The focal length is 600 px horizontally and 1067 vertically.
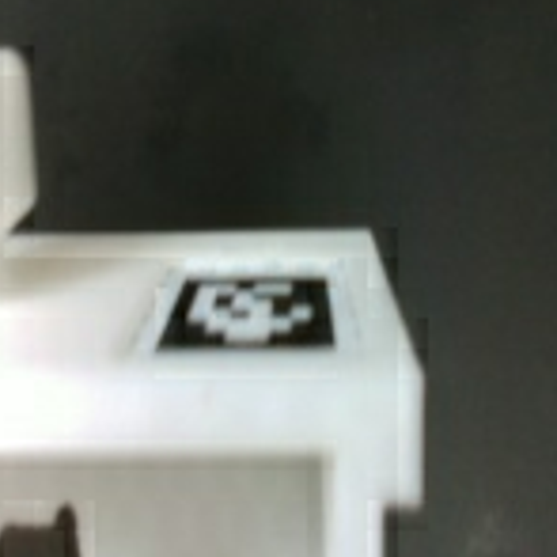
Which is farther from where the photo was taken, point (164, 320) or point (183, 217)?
point (183, 217)

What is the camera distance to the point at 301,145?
14.1cm

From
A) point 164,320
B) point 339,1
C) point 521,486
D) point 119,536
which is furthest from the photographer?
point 521,486

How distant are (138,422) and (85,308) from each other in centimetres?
1.9

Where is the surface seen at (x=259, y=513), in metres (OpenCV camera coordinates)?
(-0.003, 0.023, 0.104)

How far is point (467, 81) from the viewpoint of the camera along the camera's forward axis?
13.8 centimetres

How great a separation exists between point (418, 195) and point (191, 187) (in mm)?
55

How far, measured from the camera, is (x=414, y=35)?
0.136 m

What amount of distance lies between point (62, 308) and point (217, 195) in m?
0.071

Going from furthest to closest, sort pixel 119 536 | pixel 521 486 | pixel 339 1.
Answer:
pixel 521 486 > pixel 339 1 > pixel 119 536

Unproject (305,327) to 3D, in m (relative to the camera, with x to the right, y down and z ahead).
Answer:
(0.003, 0.003, 0.070)

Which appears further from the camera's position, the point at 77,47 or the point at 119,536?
the point at 77,47

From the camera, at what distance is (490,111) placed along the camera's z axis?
0.455 feet

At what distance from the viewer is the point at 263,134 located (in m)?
0.141

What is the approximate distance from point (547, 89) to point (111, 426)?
0.377ft

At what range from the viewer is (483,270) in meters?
0.146

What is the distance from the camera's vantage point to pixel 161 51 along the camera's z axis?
0.138 metres

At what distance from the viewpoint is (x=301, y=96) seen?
139 millimetres

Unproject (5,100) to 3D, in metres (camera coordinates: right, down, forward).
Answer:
(-0.033, -0.012, 0.074)

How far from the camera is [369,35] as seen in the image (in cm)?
13.6

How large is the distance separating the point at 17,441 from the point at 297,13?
0.092 m

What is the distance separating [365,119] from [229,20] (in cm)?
3.4
